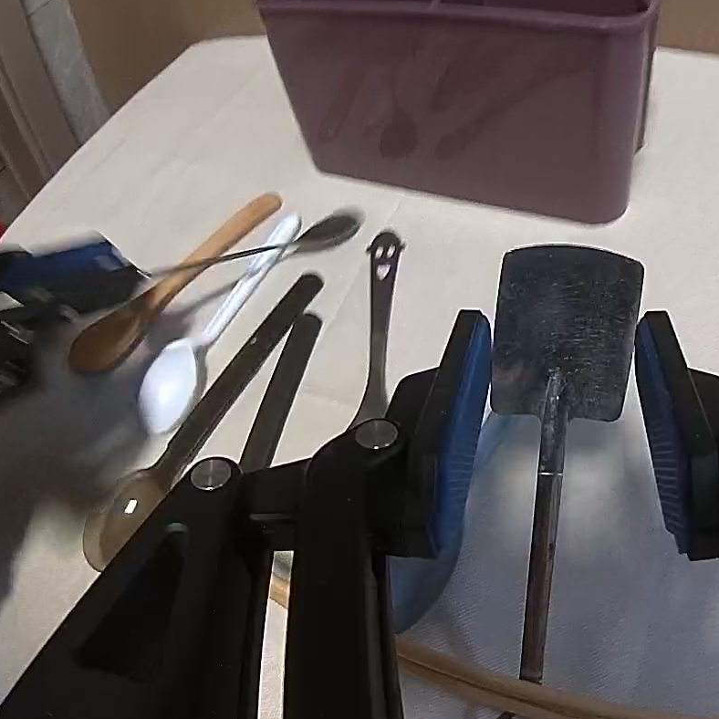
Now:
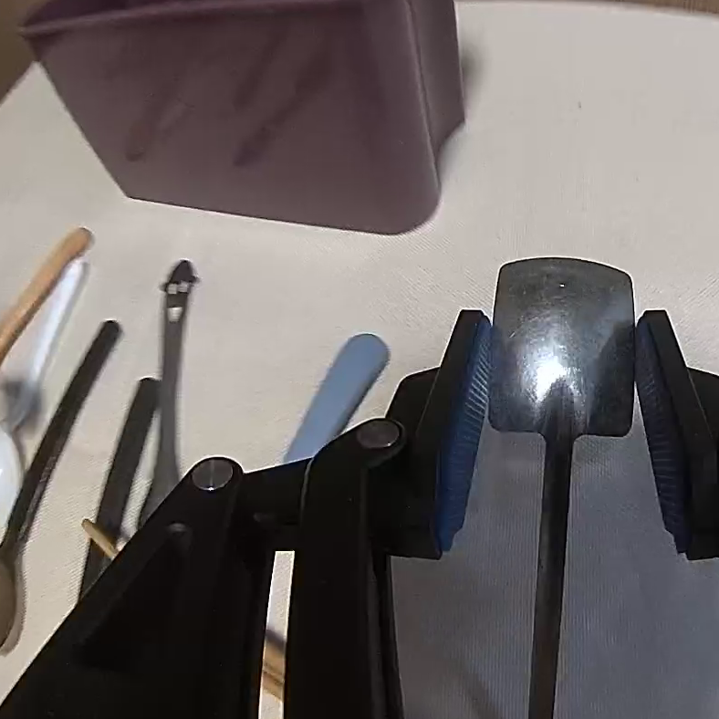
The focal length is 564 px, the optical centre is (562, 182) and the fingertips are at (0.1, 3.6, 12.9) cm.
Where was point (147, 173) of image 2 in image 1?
[341, 153]
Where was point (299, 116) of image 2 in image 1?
[504, 121]
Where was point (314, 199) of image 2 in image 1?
[515, 189]
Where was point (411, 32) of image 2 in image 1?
[643, 63]
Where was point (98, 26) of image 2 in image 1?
[333, 12]
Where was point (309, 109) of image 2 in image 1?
[515, 115]
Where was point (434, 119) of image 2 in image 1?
[636, 138]
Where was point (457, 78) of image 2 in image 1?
[644, 109]
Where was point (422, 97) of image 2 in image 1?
[637, 118]
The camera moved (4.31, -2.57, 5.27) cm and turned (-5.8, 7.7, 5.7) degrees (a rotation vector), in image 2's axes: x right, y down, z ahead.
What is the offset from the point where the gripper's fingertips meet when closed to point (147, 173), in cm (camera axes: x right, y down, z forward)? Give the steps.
Match in image 1: (341, 153)
Lens distortion: too large to triangulate
Depth: about 20.3 cm
Right of the camera: about -18.7 cm
Down from the camera: about -0.4 cm
Offset = (right, down, depth) - fingertips = (-18.7, -0.4, 20.3) - (0.1, 3.6, 12.9) = (-18.8, -4.0, 7.4) cm
Between the fingers? no
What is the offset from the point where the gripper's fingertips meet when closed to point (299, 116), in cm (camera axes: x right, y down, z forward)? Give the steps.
Match in image 1: (504, 121)
Lens distortion: too large to triangulate
Depth: about 16.8 cm
Right of the camera: about -8.5 cm
Down from the camera: about -2.2 cm
Offset = (right, down, depth) - fingertips = (-8.5, -2.2, 16.8) - (0.1, 3.6, 12.9) = (-8.6, -5.8, 3.9) cm
Between the fingers? no
